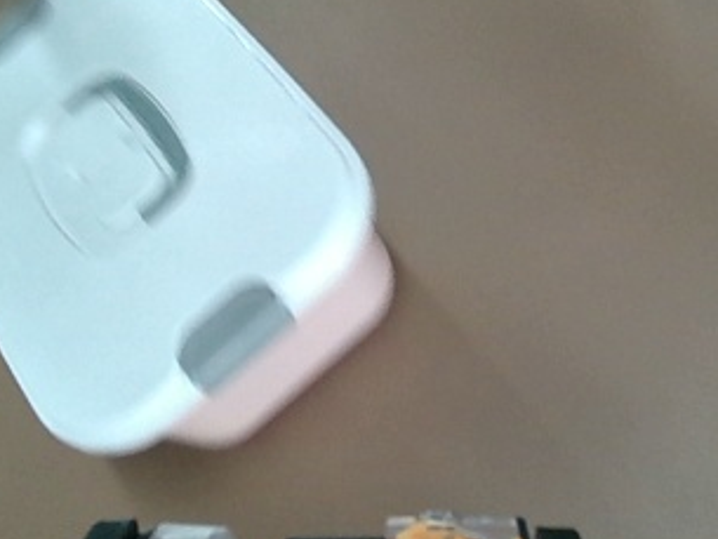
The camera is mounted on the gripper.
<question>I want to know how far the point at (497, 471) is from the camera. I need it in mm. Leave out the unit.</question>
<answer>582</answer>
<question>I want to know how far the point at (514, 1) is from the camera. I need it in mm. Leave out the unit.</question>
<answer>709</answer>
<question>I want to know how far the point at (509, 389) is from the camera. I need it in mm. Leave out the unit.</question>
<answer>599</answer>
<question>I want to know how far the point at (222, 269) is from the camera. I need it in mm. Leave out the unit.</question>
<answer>525</answer>
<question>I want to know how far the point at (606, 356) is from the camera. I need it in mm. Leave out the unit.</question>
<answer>585</answer>
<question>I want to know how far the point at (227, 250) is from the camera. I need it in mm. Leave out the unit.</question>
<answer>528</answer>
